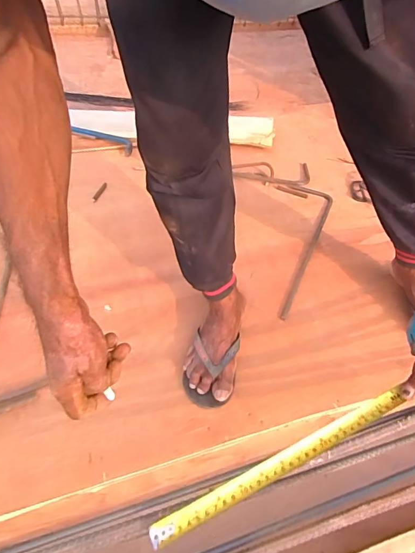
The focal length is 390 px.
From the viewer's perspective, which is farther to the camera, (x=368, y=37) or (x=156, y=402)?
(x=156, y=402)

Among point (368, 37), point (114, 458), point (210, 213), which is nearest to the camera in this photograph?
point (368, 37)

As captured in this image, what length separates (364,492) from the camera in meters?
0.47

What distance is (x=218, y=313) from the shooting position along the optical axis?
0.77 metres

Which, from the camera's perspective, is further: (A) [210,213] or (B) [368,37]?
(A) [210,213]

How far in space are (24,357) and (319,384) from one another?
58.0 cm

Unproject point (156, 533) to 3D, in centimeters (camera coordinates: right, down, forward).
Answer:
(-4.8, 26.0, 43.4)

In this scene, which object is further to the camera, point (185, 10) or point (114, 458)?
point (114, 458)

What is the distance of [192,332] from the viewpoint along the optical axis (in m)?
0.84

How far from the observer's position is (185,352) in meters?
0.82

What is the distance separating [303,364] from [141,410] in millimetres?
315

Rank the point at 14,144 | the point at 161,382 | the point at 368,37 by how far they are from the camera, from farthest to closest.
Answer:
the point at 161,382 > the point at 368,37 > the point at 14,144

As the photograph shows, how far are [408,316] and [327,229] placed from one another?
0.32m

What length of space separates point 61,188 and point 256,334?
0.55 metres

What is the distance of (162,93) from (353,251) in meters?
0.68

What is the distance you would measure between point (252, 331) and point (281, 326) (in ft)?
0.20

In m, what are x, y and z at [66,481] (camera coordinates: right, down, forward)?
(-0.216, 0.319, 0.681)

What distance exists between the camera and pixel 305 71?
178.7 centimetres

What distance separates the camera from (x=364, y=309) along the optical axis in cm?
86.0

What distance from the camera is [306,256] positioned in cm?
96.5

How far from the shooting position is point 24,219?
361mm

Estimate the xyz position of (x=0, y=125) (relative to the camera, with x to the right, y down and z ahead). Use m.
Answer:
(-0.160, -0.119, 0.320)

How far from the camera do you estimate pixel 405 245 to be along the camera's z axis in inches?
28.39
